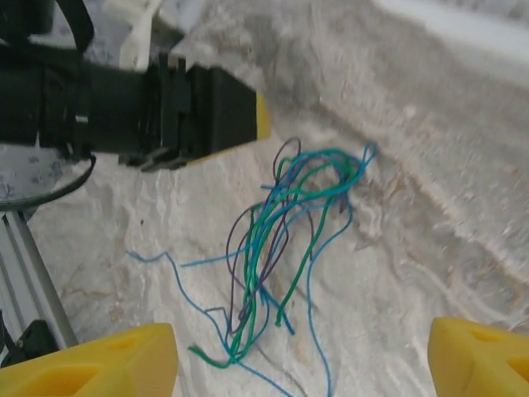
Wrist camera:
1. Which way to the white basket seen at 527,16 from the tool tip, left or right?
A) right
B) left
A) right
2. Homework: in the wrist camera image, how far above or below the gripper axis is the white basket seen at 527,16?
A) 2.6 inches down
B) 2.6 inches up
B) 2.6 inches up
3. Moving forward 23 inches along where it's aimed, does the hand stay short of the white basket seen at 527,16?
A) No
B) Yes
A) No
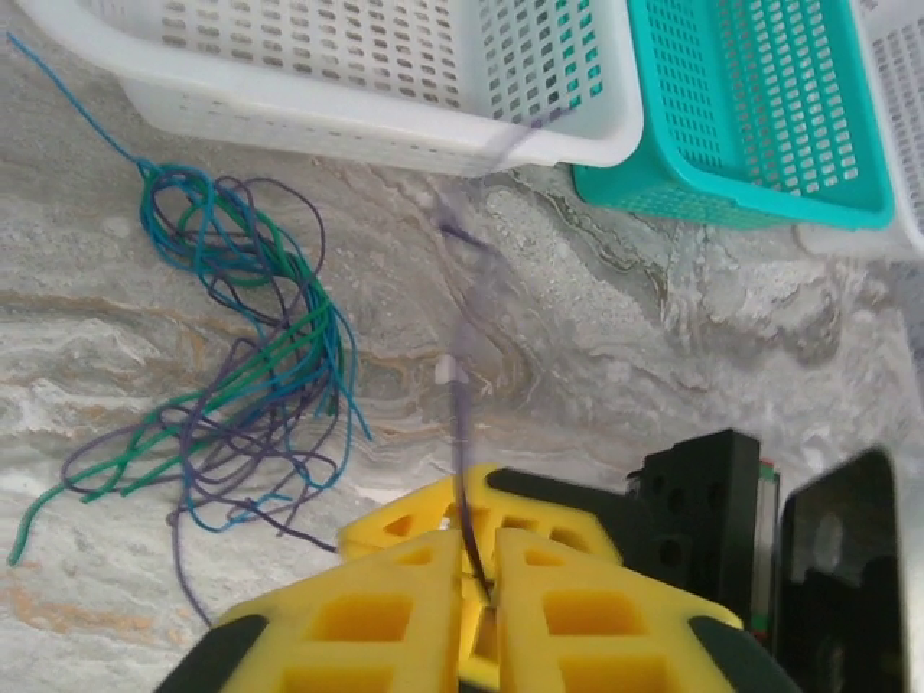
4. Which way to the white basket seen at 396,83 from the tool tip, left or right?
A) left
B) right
A) left
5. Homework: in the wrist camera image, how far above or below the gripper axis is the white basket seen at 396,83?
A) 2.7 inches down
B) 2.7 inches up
B) 2.7 inches up
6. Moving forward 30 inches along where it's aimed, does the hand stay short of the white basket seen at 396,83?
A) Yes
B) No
B) No
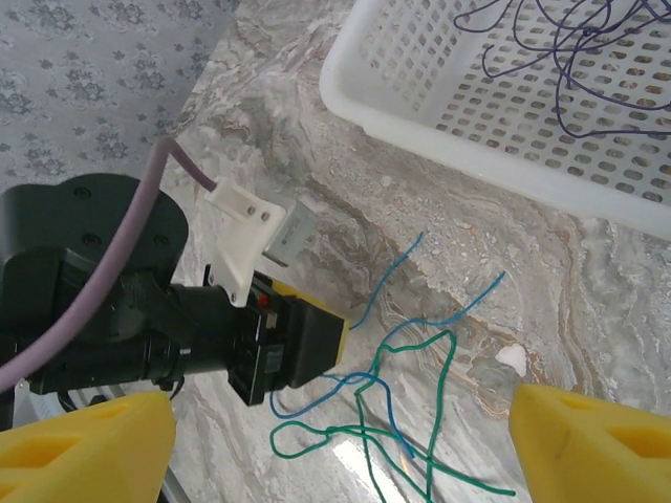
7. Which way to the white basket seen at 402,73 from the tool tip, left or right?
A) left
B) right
B) right
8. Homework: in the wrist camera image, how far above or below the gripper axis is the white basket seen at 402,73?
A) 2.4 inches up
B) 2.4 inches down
A) 2.4 inches up
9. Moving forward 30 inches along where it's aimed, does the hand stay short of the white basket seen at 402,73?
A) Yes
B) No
B) No
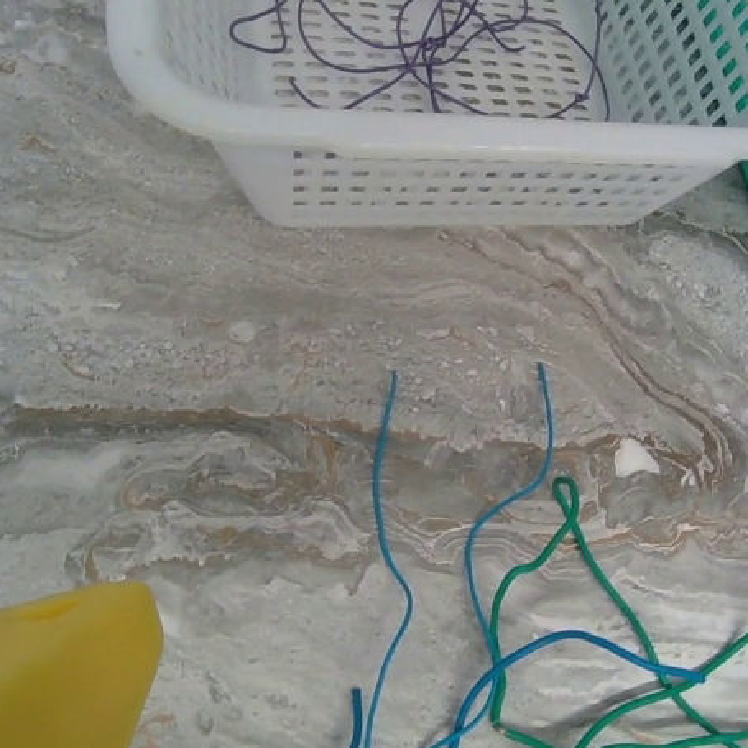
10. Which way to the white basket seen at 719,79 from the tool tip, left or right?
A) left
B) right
B) right
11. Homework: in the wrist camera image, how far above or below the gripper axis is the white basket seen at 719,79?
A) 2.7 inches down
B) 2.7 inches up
B) 2.7 inches up
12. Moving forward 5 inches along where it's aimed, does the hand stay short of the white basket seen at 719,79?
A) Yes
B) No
A) Yes
